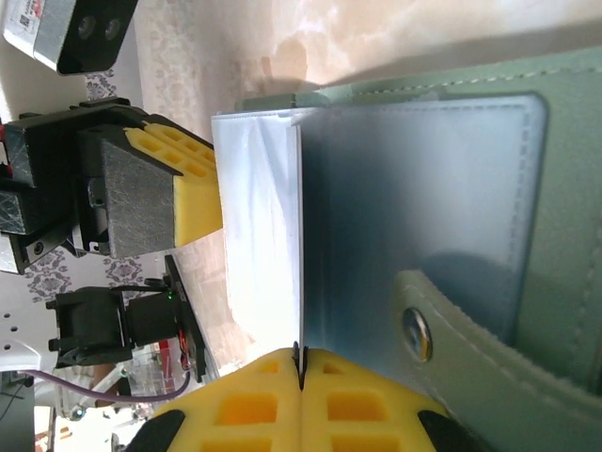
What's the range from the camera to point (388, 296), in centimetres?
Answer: 9.7 cm
